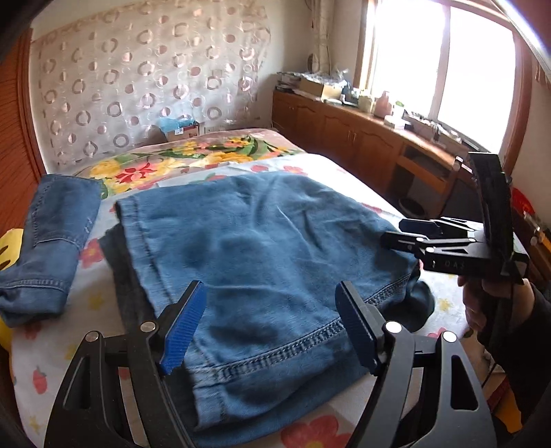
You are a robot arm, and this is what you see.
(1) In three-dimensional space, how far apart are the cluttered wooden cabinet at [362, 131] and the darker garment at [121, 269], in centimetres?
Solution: 148.1 centimetres
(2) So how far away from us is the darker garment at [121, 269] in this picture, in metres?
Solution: 0.199 metres
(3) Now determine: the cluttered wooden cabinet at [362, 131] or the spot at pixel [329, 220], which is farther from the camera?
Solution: The cluttered wooden cabinet at [362, 131]
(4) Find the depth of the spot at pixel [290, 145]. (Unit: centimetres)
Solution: 124.7 centimetres
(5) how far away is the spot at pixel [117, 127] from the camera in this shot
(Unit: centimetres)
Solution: 130.1 centimetres
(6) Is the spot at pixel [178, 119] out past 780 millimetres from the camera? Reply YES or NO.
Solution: YES
